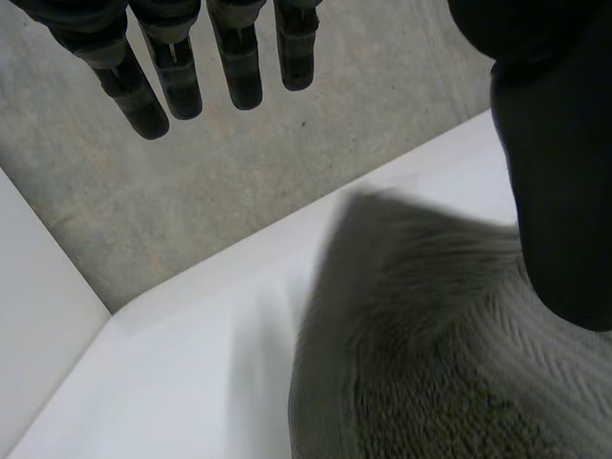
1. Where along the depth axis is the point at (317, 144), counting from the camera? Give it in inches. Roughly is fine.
Approximately 21in.
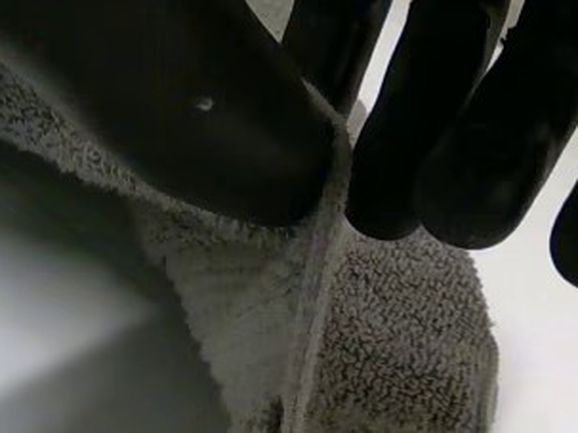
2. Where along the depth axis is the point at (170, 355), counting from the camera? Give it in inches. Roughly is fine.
Approximately 7in.
